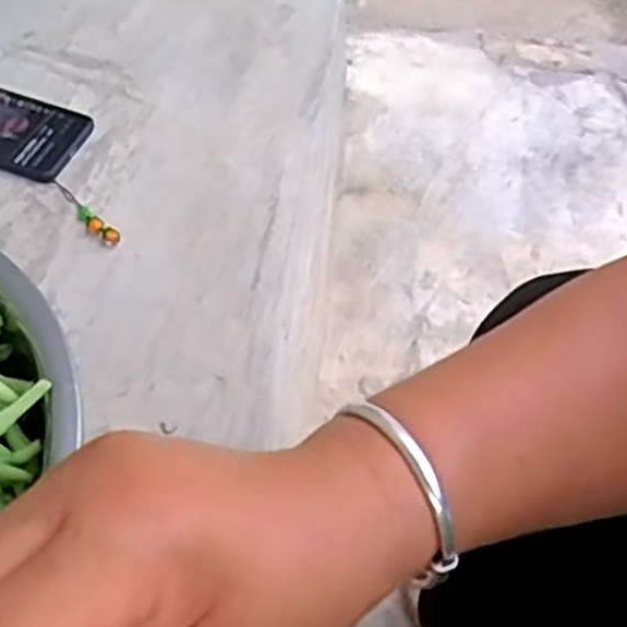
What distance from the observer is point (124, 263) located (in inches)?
24.39

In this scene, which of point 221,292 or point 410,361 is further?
point 410,361

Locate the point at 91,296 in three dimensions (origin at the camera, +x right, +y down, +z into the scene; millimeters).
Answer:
(-161, -13, 598)

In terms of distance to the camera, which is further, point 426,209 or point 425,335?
point 426,209

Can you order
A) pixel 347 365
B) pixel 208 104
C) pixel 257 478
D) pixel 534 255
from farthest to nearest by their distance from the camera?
1. pixel 534 255
2. pixel 347 365
3. pixel 208 104
4. pixel 257 478

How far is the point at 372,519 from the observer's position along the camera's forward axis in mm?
227

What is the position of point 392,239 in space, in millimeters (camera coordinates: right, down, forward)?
(94, -89, 989)

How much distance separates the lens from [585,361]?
284mm

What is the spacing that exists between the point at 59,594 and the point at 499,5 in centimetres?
127.2

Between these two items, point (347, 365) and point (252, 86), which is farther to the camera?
point (347, 365)

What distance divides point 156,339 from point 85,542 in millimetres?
409

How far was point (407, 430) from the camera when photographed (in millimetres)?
247

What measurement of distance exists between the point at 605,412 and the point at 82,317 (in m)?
0.403

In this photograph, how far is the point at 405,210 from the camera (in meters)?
1.020

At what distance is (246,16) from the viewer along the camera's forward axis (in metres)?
0.819

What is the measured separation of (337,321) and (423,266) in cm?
13.7

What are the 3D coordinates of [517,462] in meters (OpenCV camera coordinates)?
(0.061, 0.044, 0.254)

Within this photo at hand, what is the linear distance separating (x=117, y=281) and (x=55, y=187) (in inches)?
4.55

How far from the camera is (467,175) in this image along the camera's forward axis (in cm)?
106.1

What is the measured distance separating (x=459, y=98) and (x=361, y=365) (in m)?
0.442

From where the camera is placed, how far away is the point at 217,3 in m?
0.835

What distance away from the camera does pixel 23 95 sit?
716 millimetres

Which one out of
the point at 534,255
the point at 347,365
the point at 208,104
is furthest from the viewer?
the point at 534,255
